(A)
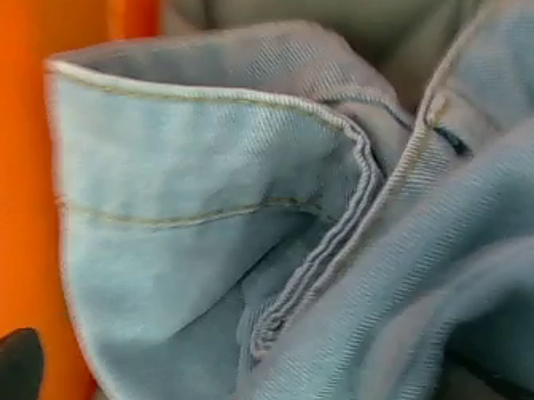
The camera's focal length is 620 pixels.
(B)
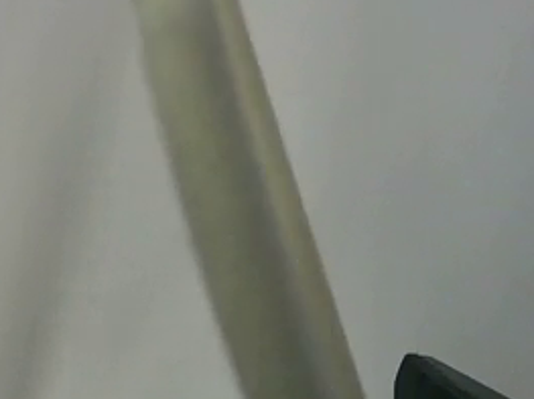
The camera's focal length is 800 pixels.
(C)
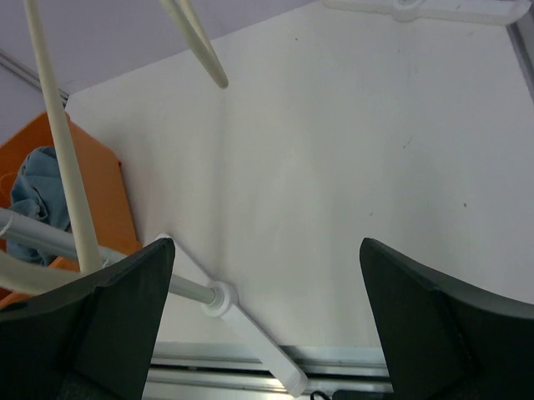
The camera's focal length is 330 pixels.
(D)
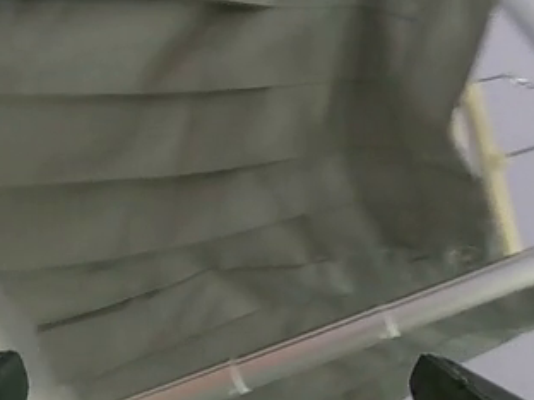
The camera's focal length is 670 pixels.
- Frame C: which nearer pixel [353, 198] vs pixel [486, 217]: pixel [486, 217]
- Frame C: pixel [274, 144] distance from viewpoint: 24.3 inches
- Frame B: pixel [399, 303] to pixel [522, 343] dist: 2.9 inches
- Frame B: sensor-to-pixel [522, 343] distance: 18.4 inches
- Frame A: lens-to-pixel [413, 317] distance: 4.4 inches
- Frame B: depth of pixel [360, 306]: 19.3 inches
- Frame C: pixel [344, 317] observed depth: 18.1 inches
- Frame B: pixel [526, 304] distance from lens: 18.7 inches
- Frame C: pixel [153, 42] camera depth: 32.6 inches
